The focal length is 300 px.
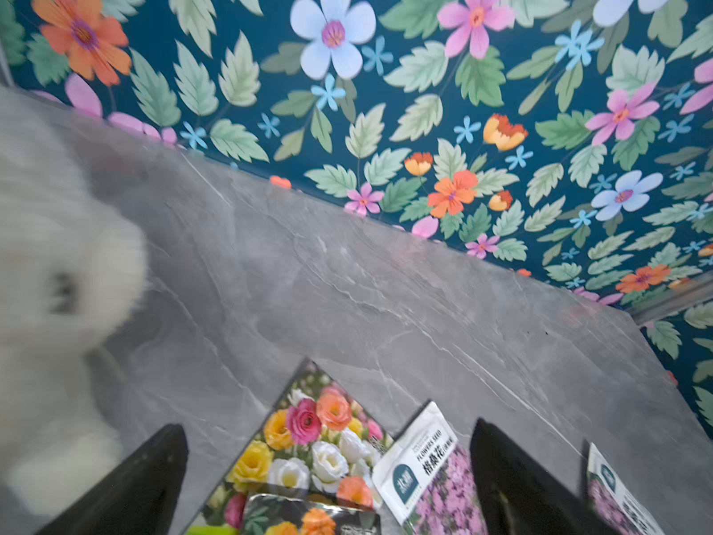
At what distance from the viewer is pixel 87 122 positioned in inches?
13.17

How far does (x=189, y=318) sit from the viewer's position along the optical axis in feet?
0.870

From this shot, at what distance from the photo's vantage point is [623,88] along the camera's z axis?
388mm

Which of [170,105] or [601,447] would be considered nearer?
[170,105]

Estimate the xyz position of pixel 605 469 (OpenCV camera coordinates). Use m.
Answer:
(0.319, 0.244, 0.408)

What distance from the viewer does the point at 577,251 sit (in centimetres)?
58.4

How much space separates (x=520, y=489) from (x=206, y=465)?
0.081 metres

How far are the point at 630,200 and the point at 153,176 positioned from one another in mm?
694

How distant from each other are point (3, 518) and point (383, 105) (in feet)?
1.520

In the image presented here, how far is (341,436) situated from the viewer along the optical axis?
267mm

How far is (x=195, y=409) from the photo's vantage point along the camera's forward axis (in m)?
0.229

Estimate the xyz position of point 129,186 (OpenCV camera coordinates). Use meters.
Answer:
(-0.251, -0.084, 0.312)

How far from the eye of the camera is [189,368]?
24.3cm

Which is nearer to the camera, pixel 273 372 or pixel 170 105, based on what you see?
pixel 273 372

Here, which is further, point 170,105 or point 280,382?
point 170,105

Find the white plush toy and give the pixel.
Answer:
(5, 277)

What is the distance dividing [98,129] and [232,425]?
359 millimetres

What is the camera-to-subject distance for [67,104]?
34.3 cm
